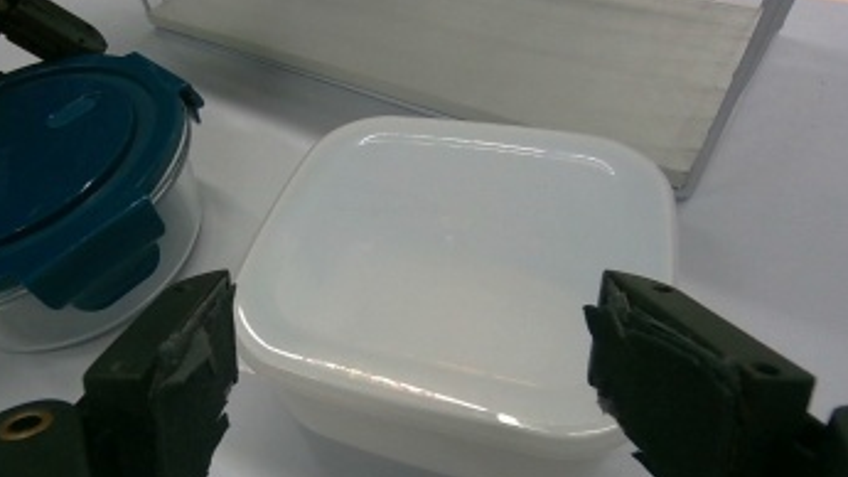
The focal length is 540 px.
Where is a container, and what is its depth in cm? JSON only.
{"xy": [451, 227], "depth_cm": 16.8}
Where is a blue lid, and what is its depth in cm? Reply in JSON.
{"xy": [6, 190], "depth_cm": 20.3}
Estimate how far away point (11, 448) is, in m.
0.06
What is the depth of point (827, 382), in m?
0.19
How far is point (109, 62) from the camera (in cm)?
25.1
